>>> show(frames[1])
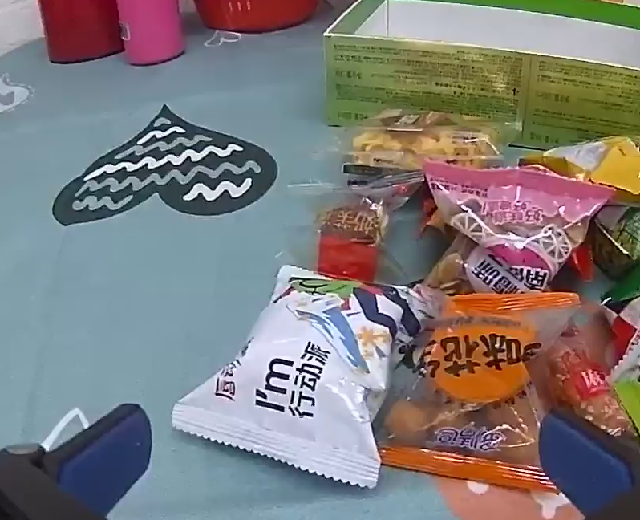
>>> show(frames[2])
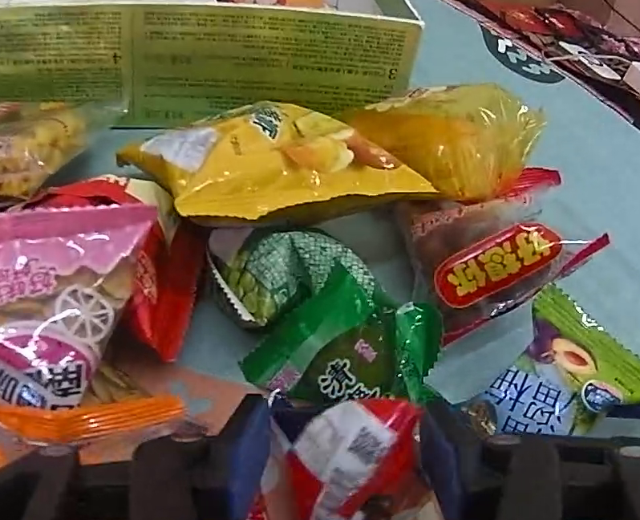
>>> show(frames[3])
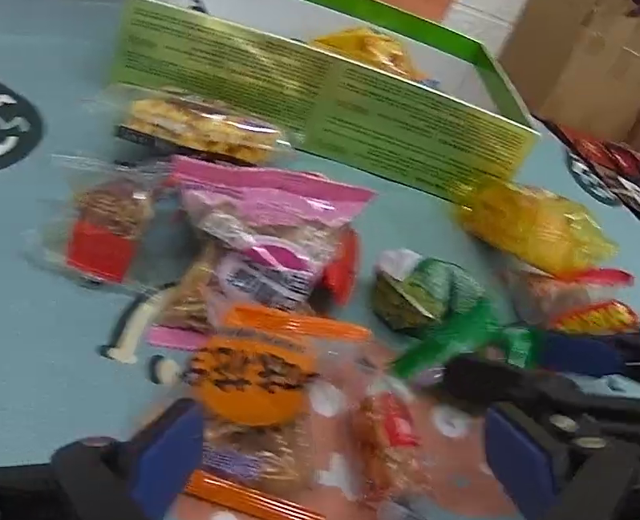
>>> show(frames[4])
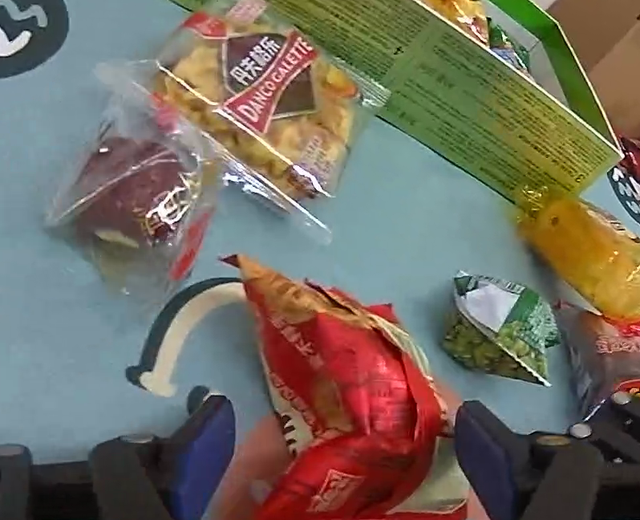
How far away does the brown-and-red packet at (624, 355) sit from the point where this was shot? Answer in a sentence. It's about 25.2 cm away.
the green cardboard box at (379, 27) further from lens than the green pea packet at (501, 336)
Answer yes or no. Yes
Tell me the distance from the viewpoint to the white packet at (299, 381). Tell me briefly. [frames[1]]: 19.5 cm, roughly.
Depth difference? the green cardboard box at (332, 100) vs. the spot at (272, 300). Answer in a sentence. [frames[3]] The green cardboard box at (332, 100) sits 14.0 cm further back.
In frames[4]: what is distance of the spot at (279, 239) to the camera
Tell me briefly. Looks like 22.6 cm.
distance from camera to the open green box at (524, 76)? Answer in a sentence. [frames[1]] I'd say 34.9 cm.
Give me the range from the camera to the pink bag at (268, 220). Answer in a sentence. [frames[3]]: The camera is 22.1 cm from the pink bag at (268, 220).
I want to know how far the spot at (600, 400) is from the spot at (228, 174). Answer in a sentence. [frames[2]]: It comes to 12.8 cm.
